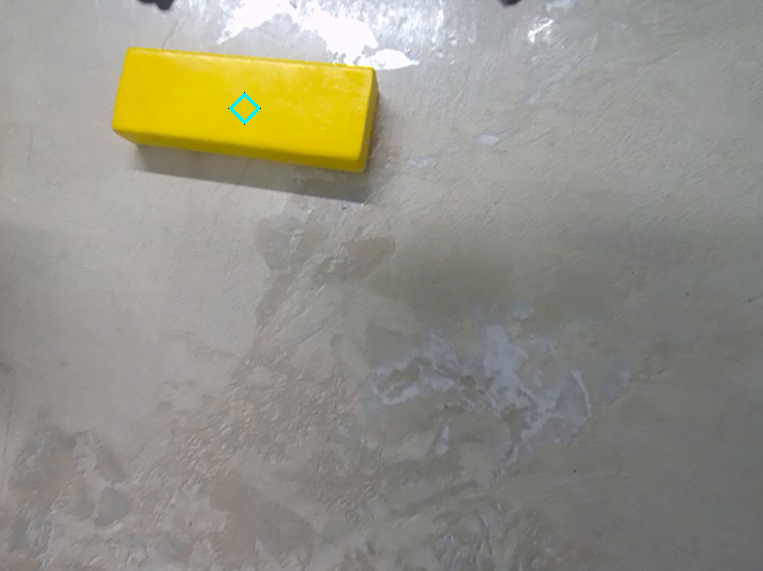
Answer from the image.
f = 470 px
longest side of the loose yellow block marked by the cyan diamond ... 9 centimeters
